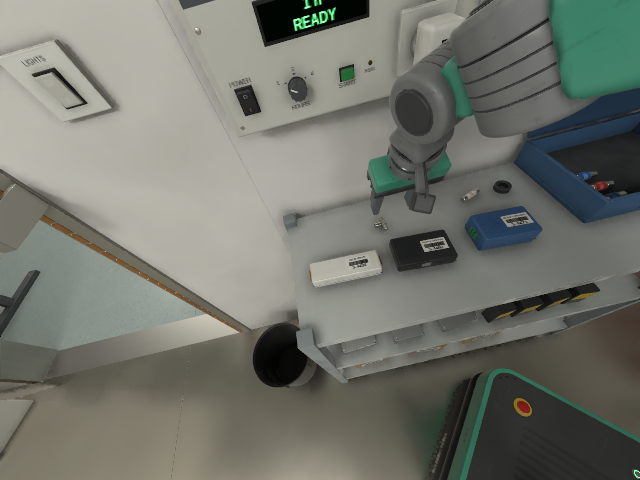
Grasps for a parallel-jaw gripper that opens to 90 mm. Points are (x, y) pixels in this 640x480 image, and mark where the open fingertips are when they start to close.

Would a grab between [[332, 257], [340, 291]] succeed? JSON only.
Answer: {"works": true}

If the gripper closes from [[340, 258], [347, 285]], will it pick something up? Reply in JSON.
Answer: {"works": true}

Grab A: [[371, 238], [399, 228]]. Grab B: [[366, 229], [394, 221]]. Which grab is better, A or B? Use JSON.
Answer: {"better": "B", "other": "slips"}

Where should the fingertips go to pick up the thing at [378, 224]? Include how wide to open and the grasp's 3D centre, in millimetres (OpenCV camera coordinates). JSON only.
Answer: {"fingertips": [[369, 228], [390, 220]], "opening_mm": 55, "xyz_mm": [149, -38, 576]}

